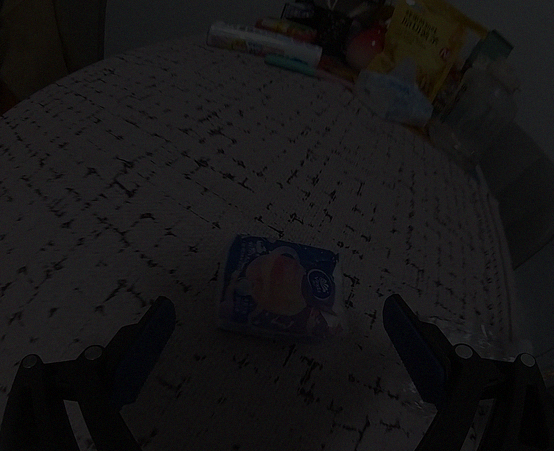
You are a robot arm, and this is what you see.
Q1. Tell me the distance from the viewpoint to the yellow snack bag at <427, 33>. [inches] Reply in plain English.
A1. 15.1 in or so.

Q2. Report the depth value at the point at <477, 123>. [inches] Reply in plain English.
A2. I'd estimate 13.3 in.

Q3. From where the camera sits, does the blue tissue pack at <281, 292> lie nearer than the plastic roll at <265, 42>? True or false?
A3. True.

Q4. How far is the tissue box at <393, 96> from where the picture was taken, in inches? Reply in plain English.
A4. Roughly 13.3 in.

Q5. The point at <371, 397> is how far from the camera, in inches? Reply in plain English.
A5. The point at <371, 397> sits about 5.0 in away.

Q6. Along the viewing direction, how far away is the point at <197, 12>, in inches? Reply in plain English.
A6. Roughly 31.8 in.

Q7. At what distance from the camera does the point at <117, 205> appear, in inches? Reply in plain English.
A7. It's roughly 6.0 in from the lens.

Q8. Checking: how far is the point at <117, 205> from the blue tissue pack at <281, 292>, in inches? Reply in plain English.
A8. 4.8 in or so.

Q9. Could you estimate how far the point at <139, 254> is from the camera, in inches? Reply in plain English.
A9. Estimated at 5.5 in.

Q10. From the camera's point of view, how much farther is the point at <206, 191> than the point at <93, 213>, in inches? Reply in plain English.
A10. Approximately 1.5 in.

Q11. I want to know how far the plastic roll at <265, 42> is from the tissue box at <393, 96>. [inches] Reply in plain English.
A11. Roughly 9.0 in.

